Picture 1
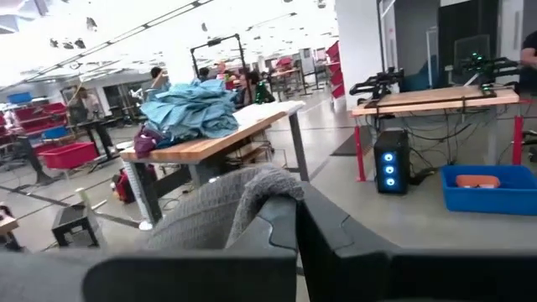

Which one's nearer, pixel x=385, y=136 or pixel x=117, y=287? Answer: pixel x=117, y=287
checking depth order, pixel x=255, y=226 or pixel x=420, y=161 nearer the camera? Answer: pixel x=255, y=226
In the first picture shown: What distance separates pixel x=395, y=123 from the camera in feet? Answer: 10.1 feet
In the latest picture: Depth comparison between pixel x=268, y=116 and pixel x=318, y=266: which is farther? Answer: pixel x=268, y=116
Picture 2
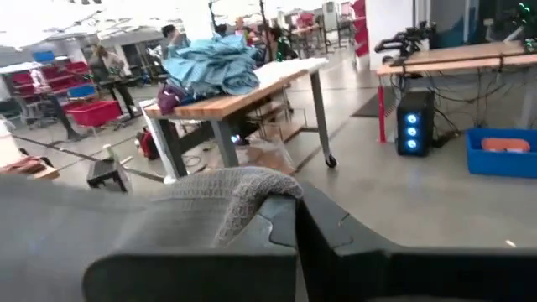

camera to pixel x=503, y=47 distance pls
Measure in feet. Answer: 8.5 feet
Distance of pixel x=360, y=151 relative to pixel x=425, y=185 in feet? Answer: 2.8 feet
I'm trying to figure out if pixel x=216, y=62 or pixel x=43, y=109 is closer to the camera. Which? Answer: pixel x=216, y=62
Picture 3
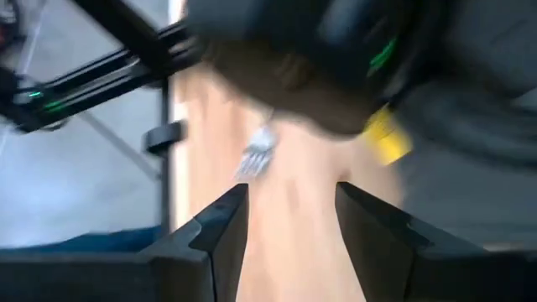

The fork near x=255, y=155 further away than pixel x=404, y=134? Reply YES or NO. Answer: YES
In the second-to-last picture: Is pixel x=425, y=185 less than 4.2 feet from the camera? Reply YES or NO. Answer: NO
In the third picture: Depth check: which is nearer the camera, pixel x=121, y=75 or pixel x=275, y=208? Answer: pixel x=275, y=208
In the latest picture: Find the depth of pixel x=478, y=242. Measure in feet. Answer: 0.6 feet
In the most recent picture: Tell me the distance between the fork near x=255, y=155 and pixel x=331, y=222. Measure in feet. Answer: 0.3 feet
